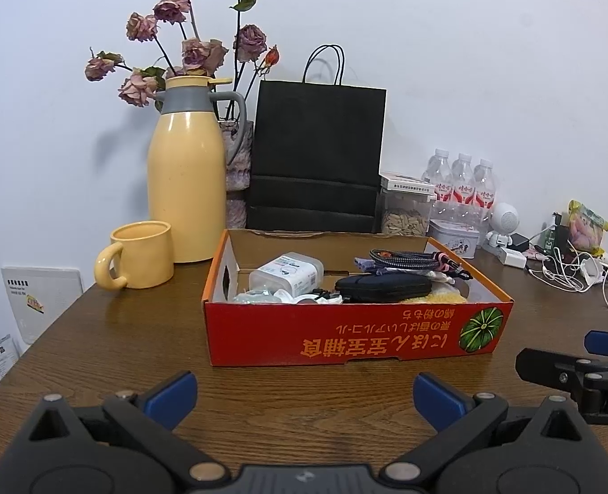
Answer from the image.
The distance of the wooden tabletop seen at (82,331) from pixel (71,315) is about 2 inches.
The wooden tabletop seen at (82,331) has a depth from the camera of 13 inches.
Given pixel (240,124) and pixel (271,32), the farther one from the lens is pixel (271,32).
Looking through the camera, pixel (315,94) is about 24 inches away.
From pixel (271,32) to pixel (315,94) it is 9 inches.
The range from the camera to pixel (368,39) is 26 inches.
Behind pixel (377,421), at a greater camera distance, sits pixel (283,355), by 2 inches.
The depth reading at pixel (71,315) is 14 inches.
